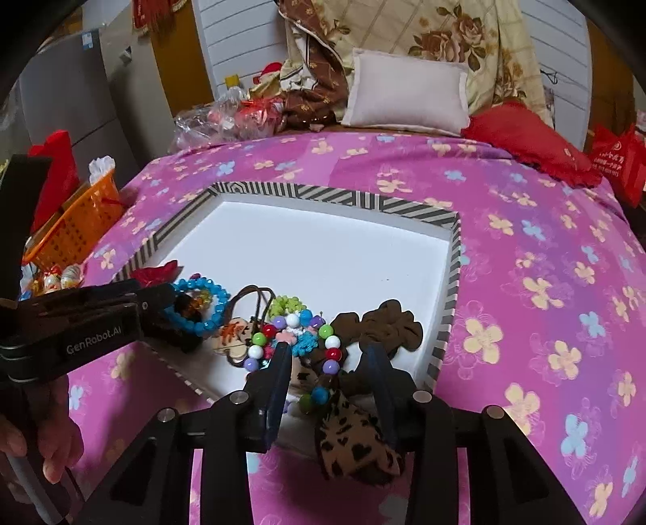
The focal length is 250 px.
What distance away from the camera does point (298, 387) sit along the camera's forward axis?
0.477ft

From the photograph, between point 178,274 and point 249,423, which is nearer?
point 249,423

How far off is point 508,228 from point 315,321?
259mm

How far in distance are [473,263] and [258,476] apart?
9.91 inches

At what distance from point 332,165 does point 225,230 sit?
0.649 feet

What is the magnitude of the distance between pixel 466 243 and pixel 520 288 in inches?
2.97

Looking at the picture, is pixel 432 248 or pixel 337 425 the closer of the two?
pixel 337 425

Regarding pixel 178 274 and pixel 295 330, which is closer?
pixel 295 330

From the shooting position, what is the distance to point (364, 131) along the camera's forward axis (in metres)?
0.639

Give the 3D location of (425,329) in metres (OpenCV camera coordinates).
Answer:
(0.075, 0.032, 0.174)

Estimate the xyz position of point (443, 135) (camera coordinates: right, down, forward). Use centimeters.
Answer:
(35.3, -45.3, 58.5)

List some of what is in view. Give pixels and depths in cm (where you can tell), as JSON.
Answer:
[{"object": "brown scrunchie", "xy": [388, 323], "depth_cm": 15.9}, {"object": "blue bead bracelet", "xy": [222, 298]}, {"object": "multicoloured bead bracelet", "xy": [332, 355]}, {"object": "leopard-print scrunchie", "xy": [355, 440], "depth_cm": 8.7}]

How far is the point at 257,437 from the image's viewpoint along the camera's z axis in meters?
0.063

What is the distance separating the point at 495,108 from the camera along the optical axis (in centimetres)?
47.6

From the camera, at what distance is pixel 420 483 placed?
0.139ft

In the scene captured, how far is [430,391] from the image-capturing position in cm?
11.2

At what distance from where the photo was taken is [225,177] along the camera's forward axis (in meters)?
0.425

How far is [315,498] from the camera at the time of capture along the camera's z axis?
110 millimetres
